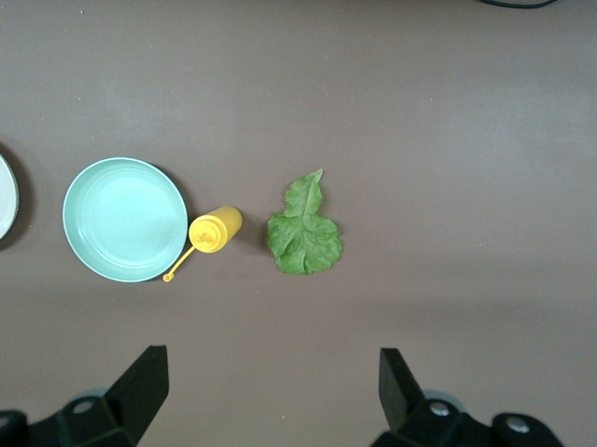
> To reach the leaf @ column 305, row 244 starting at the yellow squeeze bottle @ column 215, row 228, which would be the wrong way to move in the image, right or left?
left
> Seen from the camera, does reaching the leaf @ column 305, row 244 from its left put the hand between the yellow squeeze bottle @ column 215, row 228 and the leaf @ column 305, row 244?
yes
